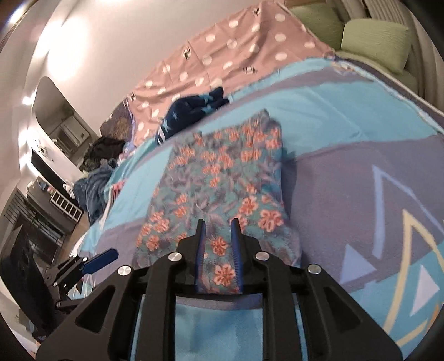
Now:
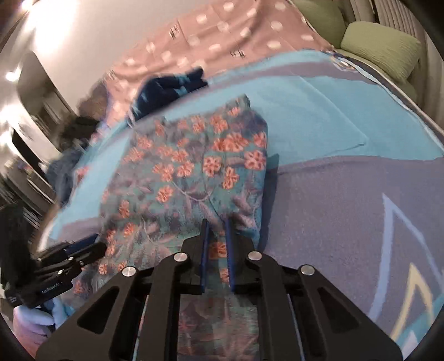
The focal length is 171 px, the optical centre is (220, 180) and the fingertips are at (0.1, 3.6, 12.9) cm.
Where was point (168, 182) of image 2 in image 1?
[218, 175]
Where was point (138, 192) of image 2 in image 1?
[194, 186]
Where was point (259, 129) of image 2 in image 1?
[279, 132]
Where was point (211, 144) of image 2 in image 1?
[245, 146]
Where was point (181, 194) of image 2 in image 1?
[230, 182]
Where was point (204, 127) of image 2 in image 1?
[238, 136]
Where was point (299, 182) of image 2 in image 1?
[311, 166]
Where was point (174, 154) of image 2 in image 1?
[219, 157]
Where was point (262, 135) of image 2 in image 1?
[280, 136]
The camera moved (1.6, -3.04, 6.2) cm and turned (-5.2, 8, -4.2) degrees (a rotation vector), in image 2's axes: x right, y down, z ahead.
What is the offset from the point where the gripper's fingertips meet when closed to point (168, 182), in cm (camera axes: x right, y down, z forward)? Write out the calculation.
Same point in image 1: (218, 175)
Lens distortion: small
With the camera's turn undone = (218, 175) rotated by (5.2, -8, 4.2) degrees = (195, 158)
Parallax in x = 195 - 168 = 27 px
Pixels from centre = 195 - 220 = -25 px
Depth = (focal length * move right - pixels from centre * move ahead) / parallax = (171 * 1.6 - (-25) * 6.2) / 27 = (273.6 - (-155)) / 27 = 428.6 / 27 = 15.9 cm
Right of the camera: about -5.0 cm
Down from the camera: about 0.2 cm
Offset = (right, down, depth) - fingertips = (-5.0, 0.2, 15.9) - (0.1, 3.6, 12.9) = (-5.1, -3.4, 3.0) cm
Would the fingertips close on that exact spot? no
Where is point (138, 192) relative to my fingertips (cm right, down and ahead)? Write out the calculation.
Same point in image 1: (194, 186)
Lens distortion: too large to triangulate
Depth by eye: about 16.9 cm
Right of the camera: about -8.8 cm
Down from the camera: about 1.3 cm
Offset = (right, down, depth) - fingertips = (-8.8, 1.3, 16.9) - (0.1, 3.6, 12.9) = (-8.9, -2.3, 4.0) cm
Would the fingertips close on that exact spot? no
